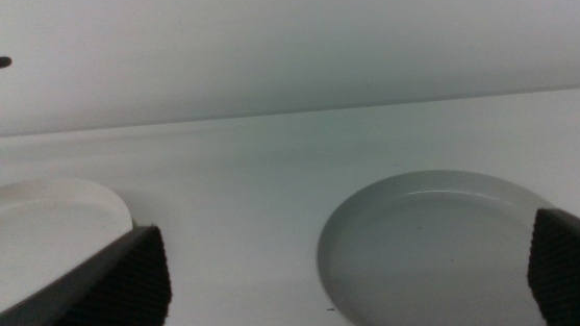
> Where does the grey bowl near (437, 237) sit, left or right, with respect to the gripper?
right
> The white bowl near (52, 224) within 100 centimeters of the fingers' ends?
yes
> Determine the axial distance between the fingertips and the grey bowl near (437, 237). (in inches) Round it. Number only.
9
